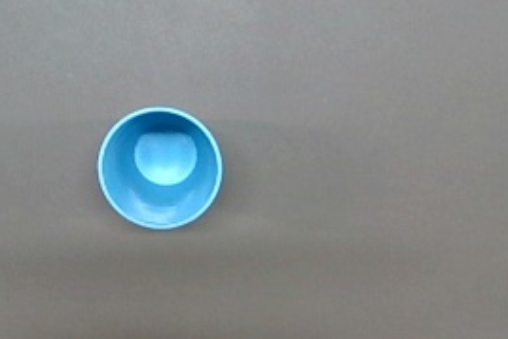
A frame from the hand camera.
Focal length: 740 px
Operator: What's the blue cup's width?
Robot: 8.5 cm
Operator: How far is the blue cup from where the picture was taken?
Robot: 56.1 cm
